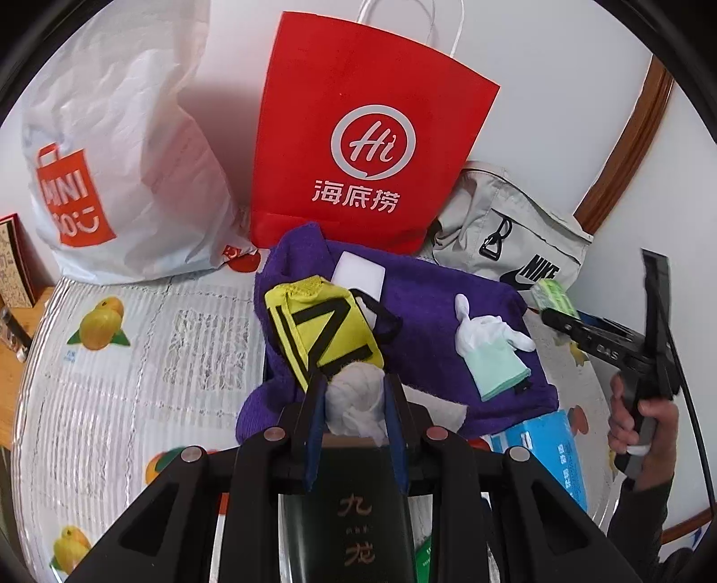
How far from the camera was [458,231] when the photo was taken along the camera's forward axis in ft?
1.205

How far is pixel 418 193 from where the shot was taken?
29.2cm

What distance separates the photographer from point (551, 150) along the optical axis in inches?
14.36

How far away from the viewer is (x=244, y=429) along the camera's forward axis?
0.553 feet

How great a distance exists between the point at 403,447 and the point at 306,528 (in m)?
0.103

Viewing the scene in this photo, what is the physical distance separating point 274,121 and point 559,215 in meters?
0.450

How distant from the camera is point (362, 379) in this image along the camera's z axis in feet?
0.382

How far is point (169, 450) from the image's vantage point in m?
0.162

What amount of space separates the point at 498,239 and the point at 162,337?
421 mm

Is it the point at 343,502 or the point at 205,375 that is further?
the point at 205,375

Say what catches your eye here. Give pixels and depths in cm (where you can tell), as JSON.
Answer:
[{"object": "white plastic bag", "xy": [116, 170]}, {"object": "fruit-printed cover", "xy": [135, 358], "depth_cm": 19.2}, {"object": "purple towel", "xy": [429, 305], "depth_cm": 34.1}, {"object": "white block", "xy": [360, 274], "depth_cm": 27.2}, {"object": "mint cuff", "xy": [485, 345], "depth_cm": 29.3}]

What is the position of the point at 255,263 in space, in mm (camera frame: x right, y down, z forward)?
(-114, -55, 302)

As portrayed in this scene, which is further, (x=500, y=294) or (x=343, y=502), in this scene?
(x=500, y=294)

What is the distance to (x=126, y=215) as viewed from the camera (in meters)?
0.150

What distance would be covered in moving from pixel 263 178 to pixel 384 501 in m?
0.298

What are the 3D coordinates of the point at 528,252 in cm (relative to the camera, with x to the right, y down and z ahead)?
(25.5, -8.6, 34.0)

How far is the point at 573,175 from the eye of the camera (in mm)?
414

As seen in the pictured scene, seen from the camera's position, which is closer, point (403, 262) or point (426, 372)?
point (426, 372)
